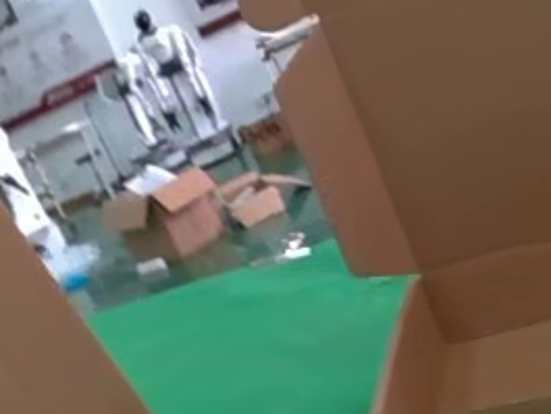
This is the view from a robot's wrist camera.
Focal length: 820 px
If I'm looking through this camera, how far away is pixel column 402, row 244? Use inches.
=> I'd say 22.0 inches.
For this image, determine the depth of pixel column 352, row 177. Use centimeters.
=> 54.1 centimeters from the camera.
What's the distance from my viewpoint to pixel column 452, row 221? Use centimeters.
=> 55.2 centimeters.
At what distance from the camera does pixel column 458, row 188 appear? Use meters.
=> That's 0.544 meters.
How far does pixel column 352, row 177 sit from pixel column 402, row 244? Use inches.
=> Close to 2.4 inches.
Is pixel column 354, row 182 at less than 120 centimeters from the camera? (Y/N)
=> Y
